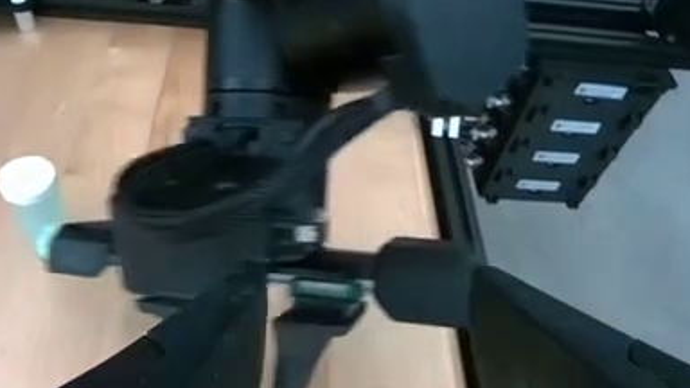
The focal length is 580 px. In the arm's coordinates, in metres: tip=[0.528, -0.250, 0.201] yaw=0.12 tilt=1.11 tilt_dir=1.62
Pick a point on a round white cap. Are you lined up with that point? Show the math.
Round white cap: pixel (27, 175)
Going straight down, the gripper lands: below the picture
Gap right in the picture ≈ -0.136 m
Gap up in the picture ≈ 0.144 m
Picture right, in the arm's axes = (cos(yaw), sin(yaw)) = (cos(0.12), sin(0.12)) = (0.993, 0.120)
Picture up, in the arm's axes = (-sin(yaw), cos(yaw)) = (-0.120, 0.993)
Move = gap right * picture right + gap up * picture up = -0.136 * (0.993, 0.120) + 0.144 * (-0.120, 0.993) = (-0.152, 0.127) m
New position = tip + move = (0.528, -0.250) + (-0.152, 0.127) = (0.376, -0.123) m
Length of the move = sqrt((-0.152)^2 + 0.127^2) = 0.198 m
Lined up (within 0.02 m)? 0.198 >= 0.02, so no
